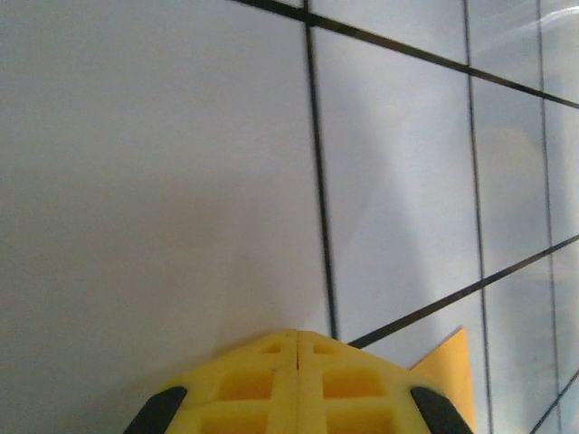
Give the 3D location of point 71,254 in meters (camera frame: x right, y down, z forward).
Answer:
(-0.040, 0.007, 0.066)

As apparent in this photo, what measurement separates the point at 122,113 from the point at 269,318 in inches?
2.34

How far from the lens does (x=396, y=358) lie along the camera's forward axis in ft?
0.42

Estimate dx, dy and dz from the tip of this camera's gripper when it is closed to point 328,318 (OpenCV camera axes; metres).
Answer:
(0.011, -0.004, 0.013)

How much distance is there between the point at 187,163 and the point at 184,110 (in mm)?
12

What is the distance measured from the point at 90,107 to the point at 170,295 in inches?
1.62

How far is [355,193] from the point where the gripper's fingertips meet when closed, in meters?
0.05

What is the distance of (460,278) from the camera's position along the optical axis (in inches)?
6.16

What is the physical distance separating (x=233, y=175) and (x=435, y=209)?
9.3cm

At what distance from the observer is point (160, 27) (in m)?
0.08

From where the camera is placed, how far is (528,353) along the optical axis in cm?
20.6

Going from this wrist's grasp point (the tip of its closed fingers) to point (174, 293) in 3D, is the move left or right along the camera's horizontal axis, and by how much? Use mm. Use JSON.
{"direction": "left", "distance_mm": 26}

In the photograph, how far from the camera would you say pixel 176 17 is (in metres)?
0.08

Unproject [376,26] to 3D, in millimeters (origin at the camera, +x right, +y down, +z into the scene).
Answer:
(31, -66, 122)

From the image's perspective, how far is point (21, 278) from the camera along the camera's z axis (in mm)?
61

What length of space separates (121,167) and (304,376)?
0.06 metres

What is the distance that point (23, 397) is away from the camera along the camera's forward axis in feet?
0.20

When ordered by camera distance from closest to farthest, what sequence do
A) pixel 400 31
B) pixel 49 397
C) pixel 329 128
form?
1. pixel 49 397
2. pixel 329 128
3. pixel 400 31

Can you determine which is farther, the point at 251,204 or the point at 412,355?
the point at 412,355

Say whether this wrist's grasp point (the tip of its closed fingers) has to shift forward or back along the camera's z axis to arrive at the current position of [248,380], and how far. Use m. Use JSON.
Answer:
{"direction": "back", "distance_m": 0.022}

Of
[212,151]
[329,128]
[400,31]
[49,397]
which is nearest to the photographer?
[49,397]

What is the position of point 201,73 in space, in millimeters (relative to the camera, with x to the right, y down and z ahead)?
(-20, -34, 83)

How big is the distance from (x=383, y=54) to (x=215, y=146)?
0.08 metres

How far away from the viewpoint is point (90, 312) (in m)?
0.07

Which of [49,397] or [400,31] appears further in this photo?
[400,31]

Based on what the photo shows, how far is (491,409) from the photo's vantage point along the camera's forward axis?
17.5 cm
